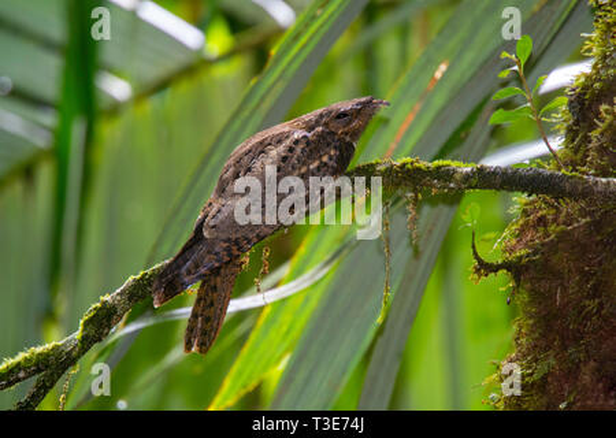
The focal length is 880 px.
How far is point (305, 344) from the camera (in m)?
0.814
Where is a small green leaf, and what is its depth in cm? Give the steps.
Pixel: (511, 115)
Endpoints: (490, 119), (531, 111)
Size in the image = √((531 - 490)² + (119 - 111)²) = 42 px
Real size ≈ 3.5 cm
Depth = focal length × real size / size in the image = 880 × 3.5 / 42 = 73.3 cm
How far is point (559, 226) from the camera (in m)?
0.750
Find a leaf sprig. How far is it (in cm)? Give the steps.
Pixel: (527, 93)
Endpoints: (518, 40), (561, 169)
Size in the image = √((561 - 518)² + (169 - 40)²) = 136 px
Real size ≈ 11.3 cm
Depth = focal length × real size / size in the image = 880 × 11.3 / 136 = 73.1 cm
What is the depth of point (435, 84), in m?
0.851
